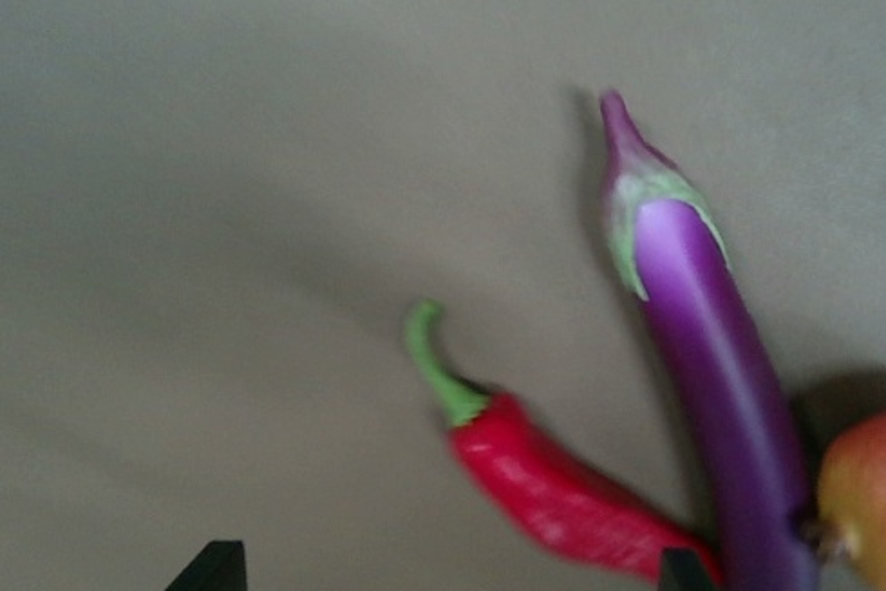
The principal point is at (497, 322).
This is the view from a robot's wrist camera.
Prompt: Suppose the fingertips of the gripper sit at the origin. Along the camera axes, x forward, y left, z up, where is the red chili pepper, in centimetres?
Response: [12.8, -3.5, -1.2]

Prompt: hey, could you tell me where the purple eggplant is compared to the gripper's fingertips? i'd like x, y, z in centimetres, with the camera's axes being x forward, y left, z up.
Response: [8.0, -6.9, 9.0]

